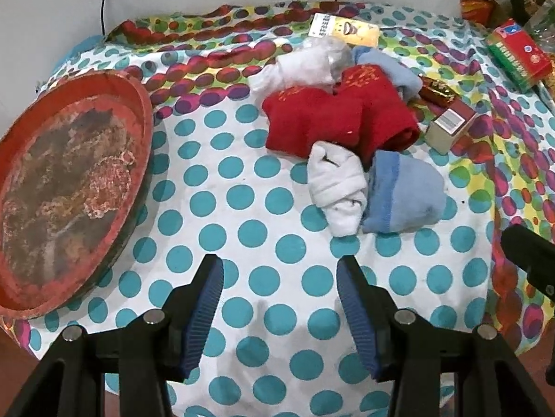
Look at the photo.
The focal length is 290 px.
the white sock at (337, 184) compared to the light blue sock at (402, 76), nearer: white sock
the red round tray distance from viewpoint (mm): 269
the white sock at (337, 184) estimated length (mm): 72
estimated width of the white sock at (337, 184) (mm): 44
